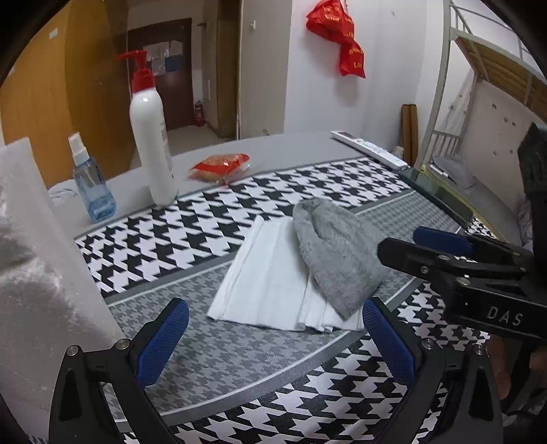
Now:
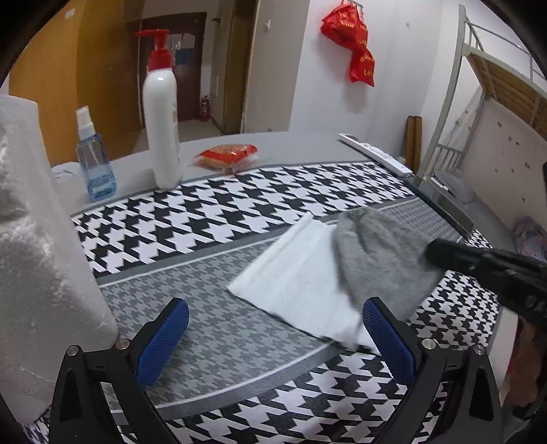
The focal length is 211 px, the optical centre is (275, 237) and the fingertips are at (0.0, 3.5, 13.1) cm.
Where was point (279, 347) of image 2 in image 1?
[277, 353]
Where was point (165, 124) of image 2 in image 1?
[154, 144]
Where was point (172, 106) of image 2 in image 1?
[159, 125]
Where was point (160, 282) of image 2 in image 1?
[164, 298]
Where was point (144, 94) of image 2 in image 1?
[131, 117]
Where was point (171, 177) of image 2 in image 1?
[167, 193]
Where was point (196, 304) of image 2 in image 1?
[198, 316]
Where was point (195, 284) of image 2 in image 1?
[196, 298]
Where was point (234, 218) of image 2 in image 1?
[229, 229]
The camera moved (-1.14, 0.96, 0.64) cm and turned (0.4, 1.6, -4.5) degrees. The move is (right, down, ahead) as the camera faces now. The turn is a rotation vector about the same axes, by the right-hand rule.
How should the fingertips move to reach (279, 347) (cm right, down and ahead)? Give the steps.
Match in image 1: (277, 353)
Lens distortion: too large to triangulate
Depth ≈ 12.5 cm
Right of the camera ≈ 0.3 cm
Down from the camera ≈ 7.2 cm
Offset = (right, down, depth) - fingertips = (0.3, 7.2, 12.5) - (0.0, 3.5, 13.1) = (0.3, 3.7, -0.6) cm
Between the fingers? no
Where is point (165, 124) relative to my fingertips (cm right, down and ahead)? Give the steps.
Match in image 1: (154, 144)
Lens distortion: too large to triangulate
Depth ≈ 17.7 cm
Right of the camera ≈ -11.6 cm
Down from the camera ≈ -12.1 cm
Offset = (right, down, depth) - fingertips = (-11.6, -12.1, 17.7) - (0.0, 3.5, 13.1) = (-11.6, -15.6, 4.6) cm
Between the fingers? no
